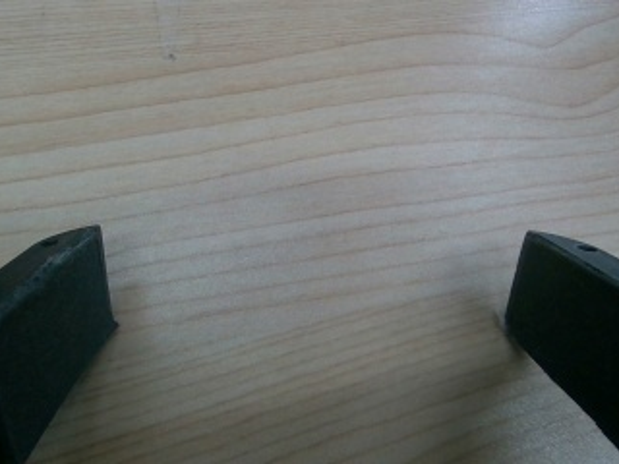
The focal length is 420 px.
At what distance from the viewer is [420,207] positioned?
116 mm

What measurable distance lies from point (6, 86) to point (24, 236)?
0.052 m

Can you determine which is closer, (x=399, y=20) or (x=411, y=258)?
(x=411, y=258)

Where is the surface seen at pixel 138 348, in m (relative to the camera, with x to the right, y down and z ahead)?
(-0.039, 0.027, 0.093)

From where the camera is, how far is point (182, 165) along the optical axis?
0.371 feet

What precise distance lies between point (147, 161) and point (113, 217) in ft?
0.061

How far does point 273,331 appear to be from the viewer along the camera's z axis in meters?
0.098

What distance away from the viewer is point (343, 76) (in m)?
0.132

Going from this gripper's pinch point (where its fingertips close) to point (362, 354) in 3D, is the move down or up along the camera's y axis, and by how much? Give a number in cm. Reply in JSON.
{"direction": "down", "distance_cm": 2.2}

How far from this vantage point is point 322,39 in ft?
0.451

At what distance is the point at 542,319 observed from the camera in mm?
84

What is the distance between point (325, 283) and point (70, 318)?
0.058m

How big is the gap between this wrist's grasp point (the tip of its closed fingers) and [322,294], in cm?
1.4

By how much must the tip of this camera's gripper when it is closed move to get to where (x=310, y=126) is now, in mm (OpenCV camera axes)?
(1, -37, 10)

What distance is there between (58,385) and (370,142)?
97 millimetres

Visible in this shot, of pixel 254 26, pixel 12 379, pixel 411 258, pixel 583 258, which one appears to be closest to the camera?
pixel 12 379

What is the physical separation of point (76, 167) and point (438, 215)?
3.90 inches

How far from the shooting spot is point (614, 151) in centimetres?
13.1

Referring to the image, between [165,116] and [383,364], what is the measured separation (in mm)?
90

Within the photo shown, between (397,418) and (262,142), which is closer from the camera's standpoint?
(397,418)

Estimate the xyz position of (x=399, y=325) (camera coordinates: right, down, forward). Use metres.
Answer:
(0.021, 0.022, 0.102)

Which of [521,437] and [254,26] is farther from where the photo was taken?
[254,26]

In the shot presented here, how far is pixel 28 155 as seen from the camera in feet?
0.356

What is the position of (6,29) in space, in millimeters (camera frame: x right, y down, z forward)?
(-98, -66, 126)

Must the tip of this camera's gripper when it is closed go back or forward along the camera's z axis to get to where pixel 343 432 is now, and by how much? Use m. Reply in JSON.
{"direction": "back", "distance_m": 0.022}

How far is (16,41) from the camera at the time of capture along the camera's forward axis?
0.124m

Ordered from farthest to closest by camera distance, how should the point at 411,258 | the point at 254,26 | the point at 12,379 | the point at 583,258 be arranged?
the point at 254,26 → the point at 411,258 → the point at 583,258 → the point at 12,379
